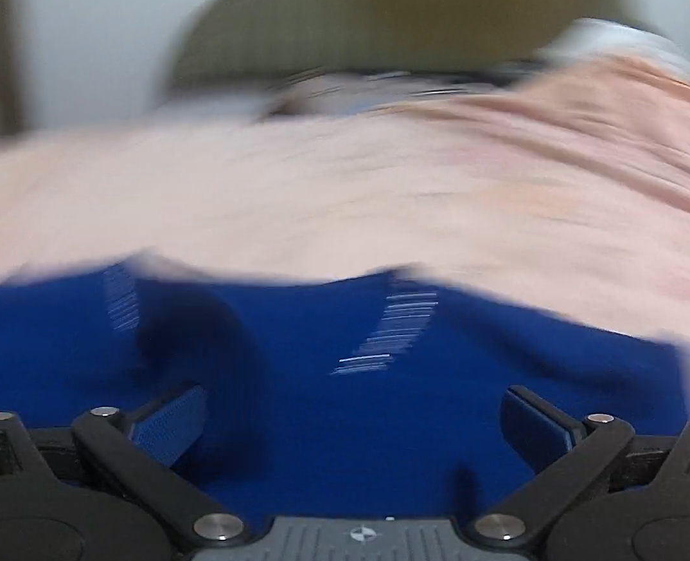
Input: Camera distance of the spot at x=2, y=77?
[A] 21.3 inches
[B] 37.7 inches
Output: [B]
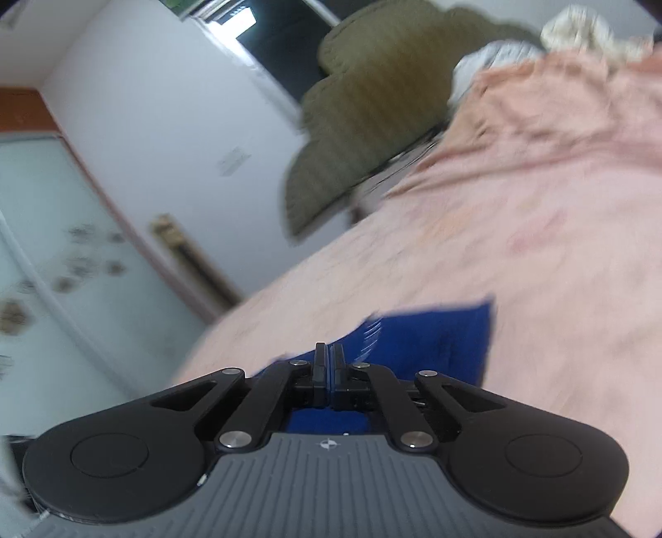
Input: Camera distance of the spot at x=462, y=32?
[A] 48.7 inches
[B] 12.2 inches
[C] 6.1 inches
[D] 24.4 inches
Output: [A]
